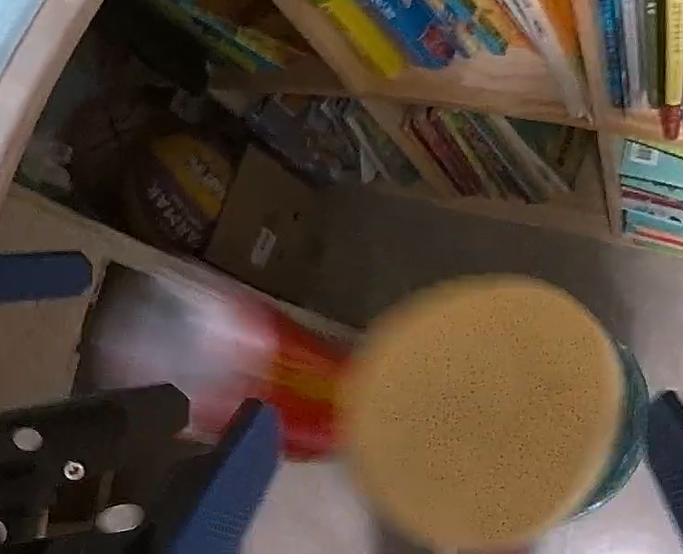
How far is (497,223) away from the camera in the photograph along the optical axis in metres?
0.916

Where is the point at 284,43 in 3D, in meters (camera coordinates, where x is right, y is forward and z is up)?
(-0.080, 0.648, 0.287)

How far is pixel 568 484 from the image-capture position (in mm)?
112

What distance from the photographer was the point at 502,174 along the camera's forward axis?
822 millimetres

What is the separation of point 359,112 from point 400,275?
12.59 inches

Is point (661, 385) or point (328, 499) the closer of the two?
point (661, 385)

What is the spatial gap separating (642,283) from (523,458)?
2.572ft

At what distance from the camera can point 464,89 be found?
22.74 inches

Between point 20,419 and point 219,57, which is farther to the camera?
point 219,57

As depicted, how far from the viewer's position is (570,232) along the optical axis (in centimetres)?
85.3

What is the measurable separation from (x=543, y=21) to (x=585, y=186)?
0.529 metres

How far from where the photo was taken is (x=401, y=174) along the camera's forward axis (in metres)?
0.939

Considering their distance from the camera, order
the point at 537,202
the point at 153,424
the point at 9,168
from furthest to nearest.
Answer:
1. the point at 537,202
2. the point at 9,168
3. the point at 153,424

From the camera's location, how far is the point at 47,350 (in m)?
0.441

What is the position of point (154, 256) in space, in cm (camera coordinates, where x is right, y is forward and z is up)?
(-19.5, 55.5, 2.0)

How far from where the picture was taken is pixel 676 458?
0.278ft

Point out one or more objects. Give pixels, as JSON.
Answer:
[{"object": "can", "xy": [300, 395]}, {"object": "bin", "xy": [627, 422]}, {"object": "tan round cup", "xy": [486, 413]}]

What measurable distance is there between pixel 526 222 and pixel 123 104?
0.721m
